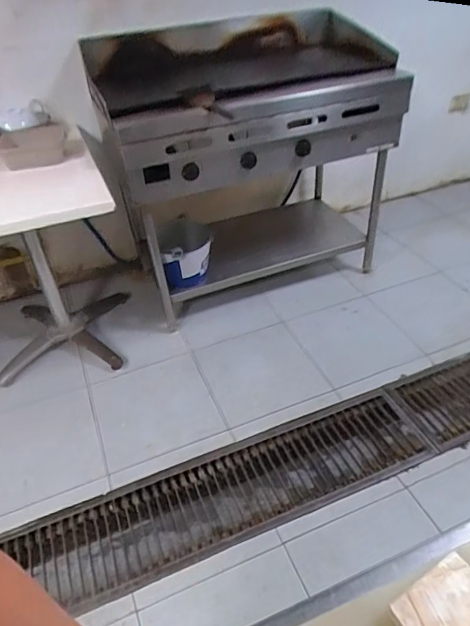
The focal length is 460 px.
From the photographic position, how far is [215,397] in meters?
1.731

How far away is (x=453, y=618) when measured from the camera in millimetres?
348

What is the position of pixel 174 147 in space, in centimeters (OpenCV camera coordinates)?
(-18.7, -50.9, 142.9)

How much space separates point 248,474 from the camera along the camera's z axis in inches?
64.33

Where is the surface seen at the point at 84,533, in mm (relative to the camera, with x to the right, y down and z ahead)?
(-472, 695, 1467)

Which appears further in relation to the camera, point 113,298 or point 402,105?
point 113,298

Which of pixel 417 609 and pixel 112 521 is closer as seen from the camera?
pixel 417 609

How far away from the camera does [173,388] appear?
1786 mm

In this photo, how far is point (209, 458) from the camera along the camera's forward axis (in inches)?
60.49

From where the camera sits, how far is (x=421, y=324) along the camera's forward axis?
218.6cm

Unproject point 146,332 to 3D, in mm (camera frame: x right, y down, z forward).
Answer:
(-395, 87, 2076)

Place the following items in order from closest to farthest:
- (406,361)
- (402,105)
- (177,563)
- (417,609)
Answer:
(417,609)
(177,563)
(402,105)
(406,361)

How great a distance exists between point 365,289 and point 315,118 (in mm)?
883

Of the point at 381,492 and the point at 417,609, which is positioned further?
the point at 381,492

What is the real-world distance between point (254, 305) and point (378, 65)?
3.437 feet

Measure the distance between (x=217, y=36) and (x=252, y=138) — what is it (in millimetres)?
360

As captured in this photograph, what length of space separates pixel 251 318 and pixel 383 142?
2.874ft

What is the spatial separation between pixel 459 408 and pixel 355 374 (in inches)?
17.49

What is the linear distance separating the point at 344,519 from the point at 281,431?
0.365 m

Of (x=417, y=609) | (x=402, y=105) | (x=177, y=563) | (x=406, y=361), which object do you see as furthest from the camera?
(x=406, y=361)

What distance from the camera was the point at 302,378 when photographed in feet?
5.781

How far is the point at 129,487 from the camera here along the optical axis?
1.482 m

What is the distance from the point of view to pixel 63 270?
94.57 inches
